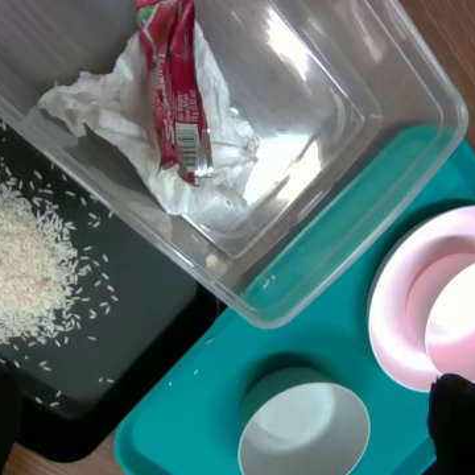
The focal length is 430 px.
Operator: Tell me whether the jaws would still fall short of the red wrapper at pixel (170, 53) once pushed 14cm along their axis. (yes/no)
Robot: Yes.
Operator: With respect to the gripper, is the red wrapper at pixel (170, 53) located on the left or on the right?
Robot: Left for the red wrapper at pixel (170, 53).
